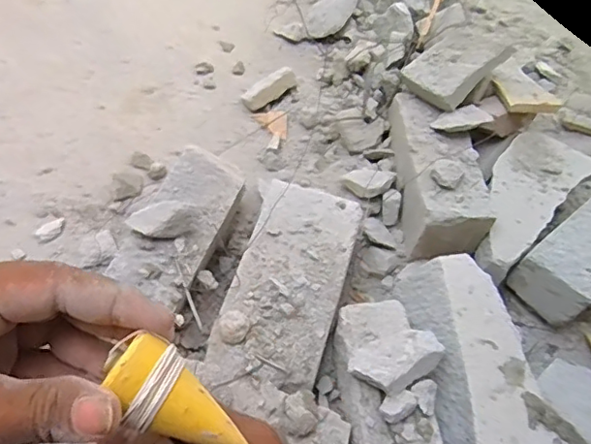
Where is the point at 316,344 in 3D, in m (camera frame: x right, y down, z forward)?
(0.019, 0.111, 0.512)

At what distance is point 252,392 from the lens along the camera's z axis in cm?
48.6

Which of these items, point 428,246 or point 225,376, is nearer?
point 225,376

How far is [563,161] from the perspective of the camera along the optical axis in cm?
66.6

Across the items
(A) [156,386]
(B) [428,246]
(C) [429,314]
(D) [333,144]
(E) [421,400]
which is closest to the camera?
(A) [156,386]

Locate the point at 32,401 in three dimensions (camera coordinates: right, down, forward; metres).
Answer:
(-0.088, 0.060, 0.189)

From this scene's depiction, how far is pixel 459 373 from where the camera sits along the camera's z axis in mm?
505

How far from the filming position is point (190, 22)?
2.818 feet

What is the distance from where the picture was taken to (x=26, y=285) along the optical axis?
0.643 feet

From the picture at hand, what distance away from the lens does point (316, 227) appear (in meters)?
0.565

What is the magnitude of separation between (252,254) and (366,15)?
47.3cm

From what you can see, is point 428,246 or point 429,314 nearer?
point 429,314

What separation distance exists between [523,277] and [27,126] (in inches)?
25.35

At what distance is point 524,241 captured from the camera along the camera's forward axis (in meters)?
0.605

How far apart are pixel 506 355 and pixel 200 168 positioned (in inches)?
14.27

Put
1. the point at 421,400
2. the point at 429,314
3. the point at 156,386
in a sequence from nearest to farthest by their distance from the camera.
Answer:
the point at 156,386
the point at 421,400
the point at 429,314

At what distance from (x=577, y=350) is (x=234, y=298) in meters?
0.387

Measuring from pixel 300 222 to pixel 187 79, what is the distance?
33.7 cm

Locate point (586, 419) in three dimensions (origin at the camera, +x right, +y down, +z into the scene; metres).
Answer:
(0.285, 0.193, 0.551)

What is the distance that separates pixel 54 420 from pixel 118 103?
645mm

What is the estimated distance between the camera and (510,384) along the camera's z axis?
0.503m

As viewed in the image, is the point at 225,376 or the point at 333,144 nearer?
the point at 225,376

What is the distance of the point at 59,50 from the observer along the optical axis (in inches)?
32.30
